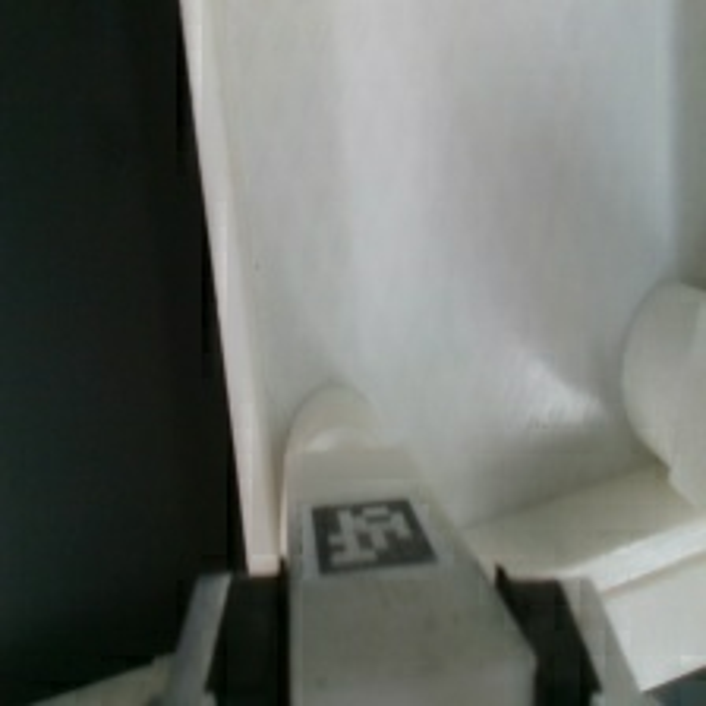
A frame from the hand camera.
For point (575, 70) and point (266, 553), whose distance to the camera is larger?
Point (575, 70)
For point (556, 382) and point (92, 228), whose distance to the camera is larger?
Point (556, 382)
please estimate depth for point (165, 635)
0.160 m
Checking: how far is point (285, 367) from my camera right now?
0.156 m
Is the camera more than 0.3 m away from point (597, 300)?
Nope
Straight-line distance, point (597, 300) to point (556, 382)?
0.020 m
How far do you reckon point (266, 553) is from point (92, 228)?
0.073 m
